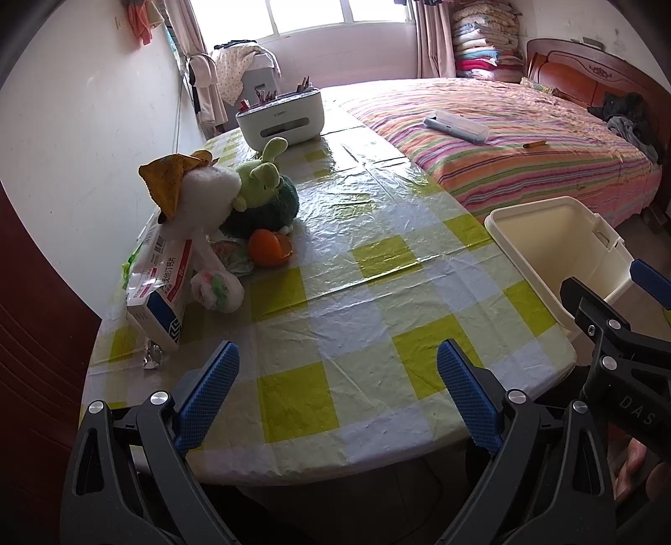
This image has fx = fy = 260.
**How far away does the orange peel seen at (268, 248) sit from the point where this was shot, in mm?**
~258 millimetres.

**Tell me which of the checked tablecloth seen at (377, 293) and the cream bin seen at (557, 247) sits nearer to the lens.**
The checked tablecloth.

**Find the distance between the tissue pack seen at (161, 281) and the camera. Measure in mm.**
~200 millimetres.

**Please verify whether the lens is less than 100 millimetres from the crumpled white wrapper ball seen at (217, 290). Answer yes or no.**
No.

